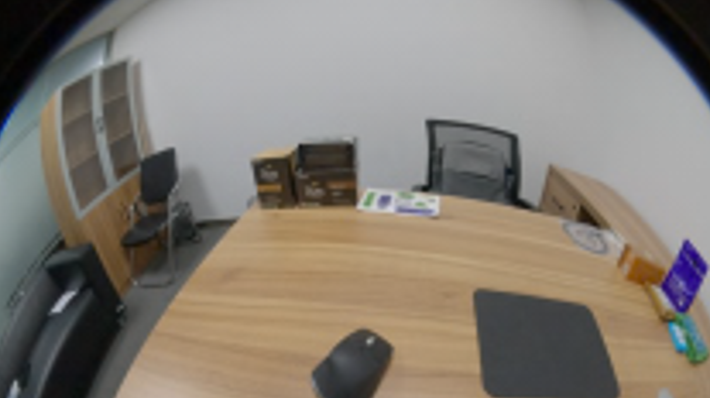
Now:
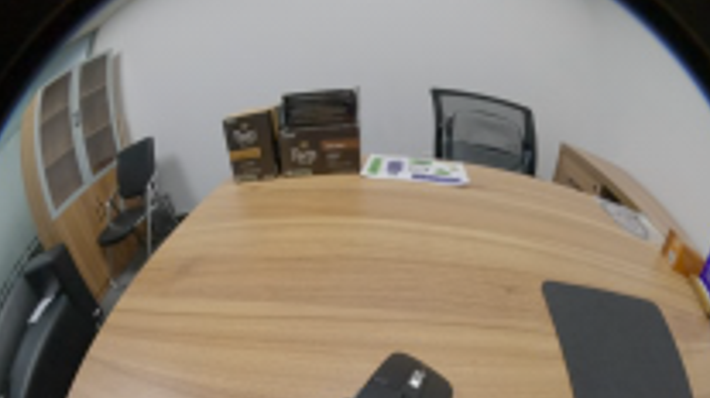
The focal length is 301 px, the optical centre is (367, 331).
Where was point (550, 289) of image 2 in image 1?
[479, 295]
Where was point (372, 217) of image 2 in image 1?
[360, 244]
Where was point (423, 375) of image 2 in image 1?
[375, 338]
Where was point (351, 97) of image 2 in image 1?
[350, 148]
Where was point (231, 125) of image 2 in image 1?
[258, 164]
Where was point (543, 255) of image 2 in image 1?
[483, 271]
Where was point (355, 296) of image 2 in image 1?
[343, 298]
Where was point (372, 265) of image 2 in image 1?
[356, 278]
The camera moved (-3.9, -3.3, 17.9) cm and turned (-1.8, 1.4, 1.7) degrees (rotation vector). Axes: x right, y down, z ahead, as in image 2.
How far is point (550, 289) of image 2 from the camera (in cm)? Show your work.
Match in image 1: (479, 295)
Lens distortion: too large to triangulate
Depth ≈ 30.2 cm
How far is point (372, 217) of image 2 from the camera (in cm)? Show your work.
Match in image 1: (360, 244)
Lens distortion: small
Without the rotation = (360, 244) rotated by (1.8, -1.4, -1.7) degrees = (350, 234)
Parallax in x = 350 - 372 = -22 px
Pixels from centre = 350 - 367 = -17 px
Depth = (focal length · move right - pixels from centre · move ahead) / parallax = (301 · (-3.9) - (-17) · 17.9) / (-22) = (-1173.9 - (-304.3)) / (-22) = -869.6 / (-22) = 39.5 cm
